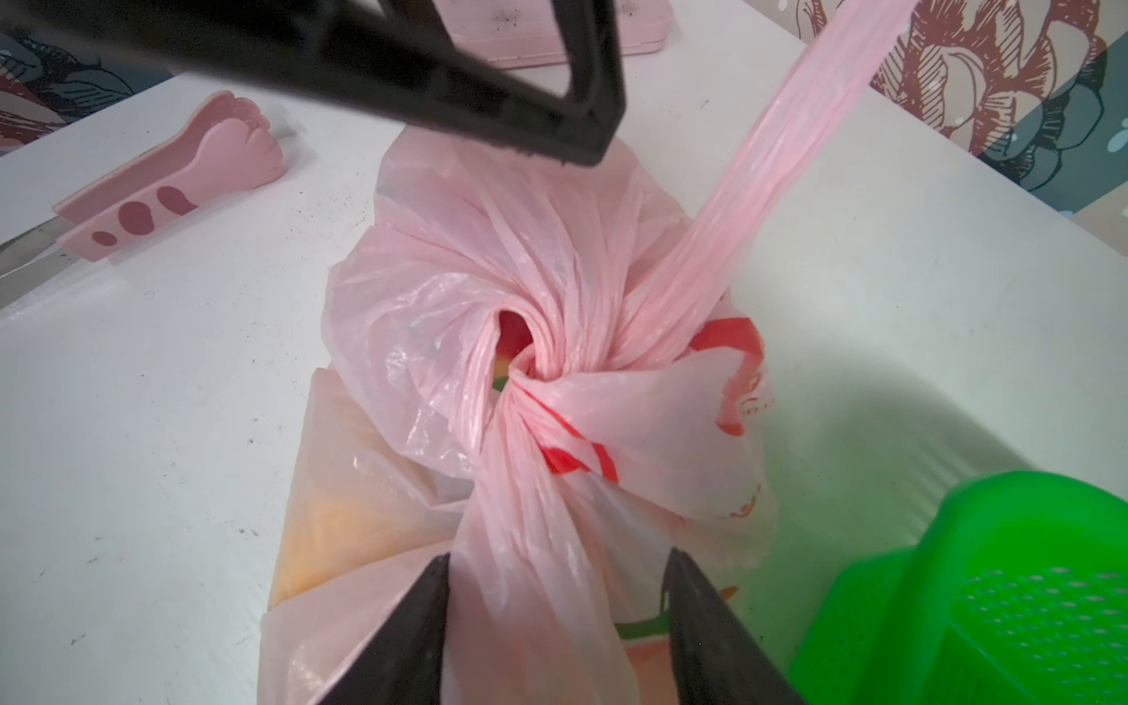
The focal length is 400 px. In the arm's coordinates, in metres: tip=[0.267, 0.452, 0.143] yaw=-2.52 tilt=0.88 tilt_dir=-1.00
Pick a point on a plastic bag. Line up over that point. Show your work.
Plastic bag: at (499, 231)
Where the gripper would land: (543, 549)
Error right in the picture ≈ -0.016 m
Error up in the picture ≈ 0.079 m
Picture right, in the arm's axes = (cos(yaw), sin(yaw)) = (cos(-2.52), sin(-2.52)) = (-0.813, -0.582)
Picture up, in the arm's axes = (-sin(yaw), cos(yaw)) = (0.582, -0.813)
Move = error right * picture right + error up * picture up = -0.016 * (-0.813, -0.582) + 0.079 * (0.582, -0.813) = (0.059, -0.055) m
Goal = tip + move = (0.267, 0.452) + (0.059, -0.055) = (0.326, 0.397) m
Length of the move = sqrt(0.059^2 + (-0.055)^2) = 0.081 m
Lined up before moving (within 0.02 m)? 0.081 >= 0.02, so no
